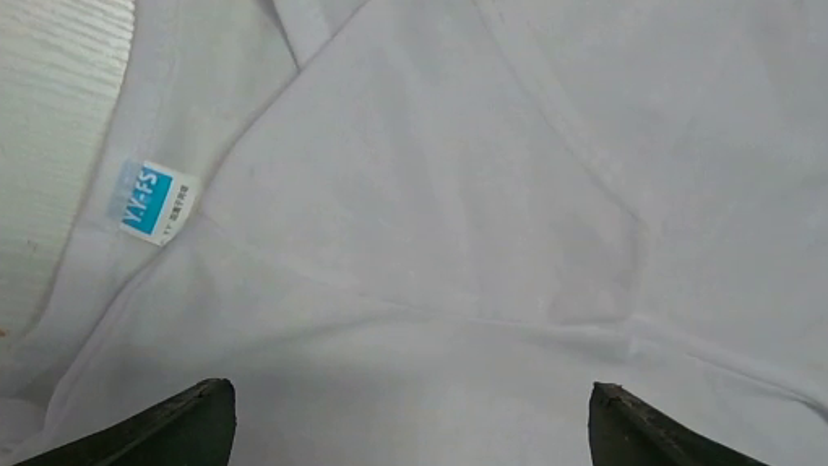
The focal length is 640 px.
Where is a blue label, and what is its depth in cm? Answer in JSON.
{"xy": [148, 195], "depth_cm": 21.0}
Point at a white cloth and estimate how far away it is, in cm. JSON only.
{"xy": [643, 159], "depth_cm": 28.8}
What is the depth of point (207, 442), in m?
0.133
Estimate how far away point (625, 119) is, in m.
0.279
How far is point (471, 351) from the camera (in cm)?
27.4
